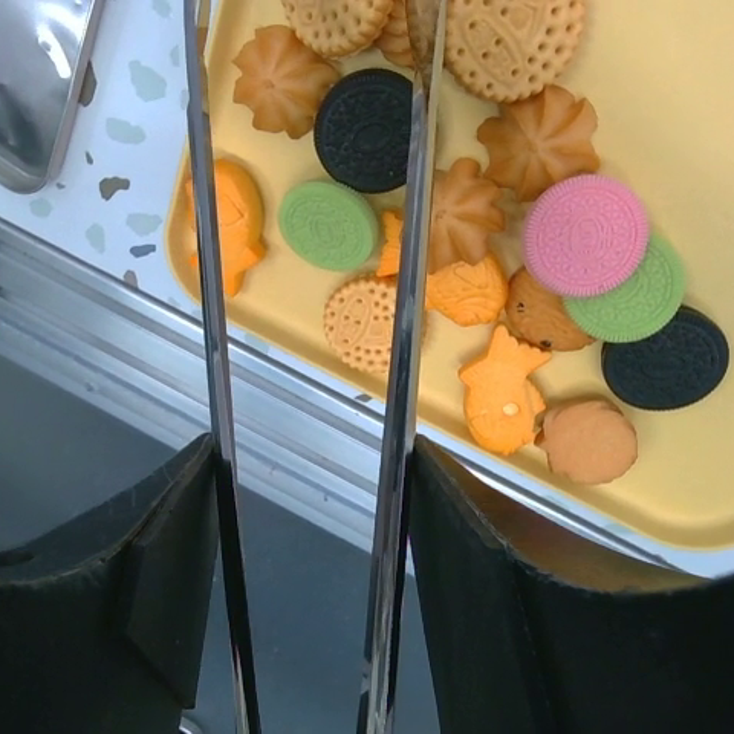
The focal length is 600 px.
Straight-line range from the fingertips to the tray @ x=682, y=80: 0.183 m.
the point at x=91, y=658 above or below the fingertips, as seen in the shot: Below.
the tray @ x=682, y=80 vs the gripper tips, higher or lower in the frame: Higher.
